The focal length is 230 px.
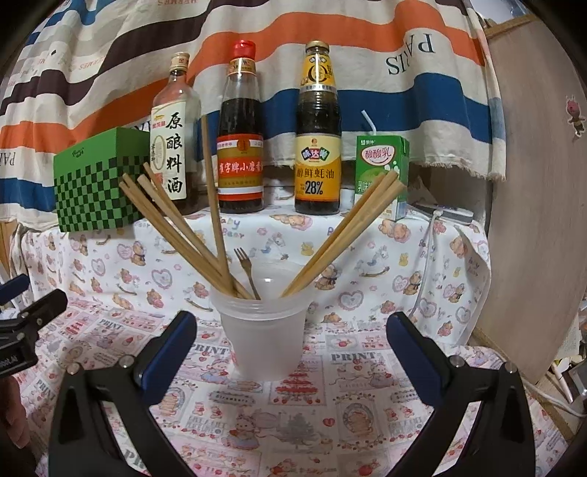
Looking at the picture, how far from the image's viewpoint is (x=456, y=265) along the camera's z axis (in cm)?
27.5

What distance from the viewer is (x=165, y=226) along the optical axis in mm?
145

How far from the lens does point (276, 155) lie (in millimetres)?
297

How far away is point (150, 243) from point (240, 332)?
0.186 metres

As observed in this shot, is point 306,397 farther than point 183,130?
No

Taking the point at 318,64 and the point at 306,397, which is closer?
the point at 306,397

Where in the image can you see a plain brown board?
(532,220)

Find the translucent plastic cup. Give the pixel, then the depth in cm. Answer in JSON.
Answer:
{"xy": [262, 341], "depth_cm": 17.7}

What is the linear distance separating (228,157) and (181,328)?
0.226 m

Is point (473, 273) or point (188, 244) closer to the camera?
point (188, 244)

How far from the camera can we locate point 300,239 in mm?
261

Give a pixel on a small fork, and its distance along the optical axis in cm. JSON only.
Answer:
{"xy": [246, 266], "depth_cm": 23.3}

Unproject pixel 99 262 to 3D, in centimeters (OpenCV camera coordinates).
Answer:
(-30.7, 2.3, 26.0)

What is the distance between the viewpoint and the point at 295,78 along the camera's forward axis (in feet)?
0.788

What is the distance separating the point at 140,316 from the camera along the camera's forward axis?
0.278m

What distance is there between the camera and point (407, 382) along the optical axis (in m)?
0.181

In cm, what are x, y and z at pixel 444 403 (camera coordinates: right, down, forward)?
(4.9, 5.1, 4.7)

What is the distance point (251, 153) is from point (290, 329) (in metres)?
0.208

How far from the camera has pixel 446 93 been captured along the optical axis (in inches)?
6.57

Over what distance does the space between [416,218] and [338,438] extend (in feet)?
0.904
